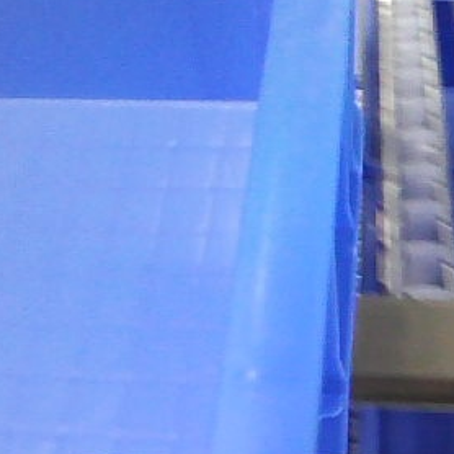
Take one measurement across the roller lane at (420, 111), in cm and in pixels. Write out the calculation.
Actual size ≈ 4.4 cm
Opposite edges: (378, 112), (444, 111)
Size in pixels = √((444 - 378)² + (112 - 111)²) = 66 px
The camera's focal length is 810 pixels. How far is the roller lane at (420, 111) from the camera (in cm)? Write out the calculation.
Distance from the camera = focal length × actual size / size in pixels = 810 × 4.4 / 66 = 54.0 cm
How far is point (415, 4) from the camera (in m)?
0.64
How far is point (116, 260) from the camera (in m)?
0.32
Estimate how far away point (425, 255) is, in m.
0.42
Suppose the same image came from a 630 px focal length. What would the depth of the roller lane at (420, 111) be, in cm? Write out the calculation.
Distance from the camera = focal length × actual size / size in pixels = 630 × 4.4 / 66 = 42.0 cm
